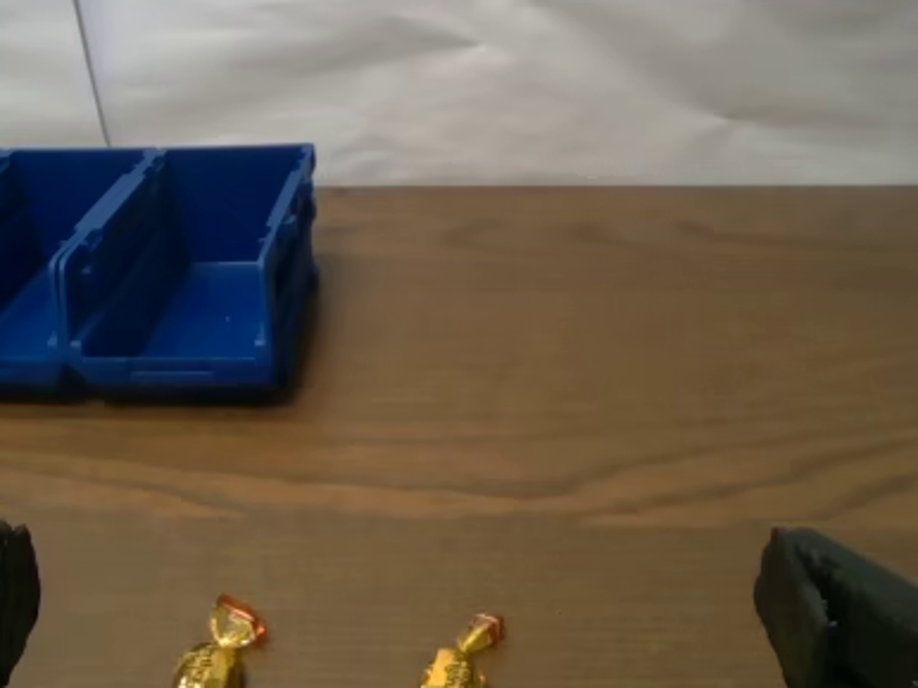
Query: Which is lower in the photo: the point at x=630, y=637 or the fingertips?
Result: The point at x=630, y=637
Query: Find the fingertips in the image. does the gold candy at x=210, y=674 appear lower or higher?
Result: Lower
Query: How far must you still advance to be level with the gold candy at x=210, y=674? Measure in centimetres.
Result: 8.9 cm
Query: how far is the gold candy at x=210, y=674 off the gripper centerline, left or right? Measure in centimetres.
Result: Left by 6.6 cm
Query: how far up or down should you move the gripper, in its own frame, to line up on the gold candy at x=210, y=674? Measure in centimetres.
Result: Down by 15.7 cm
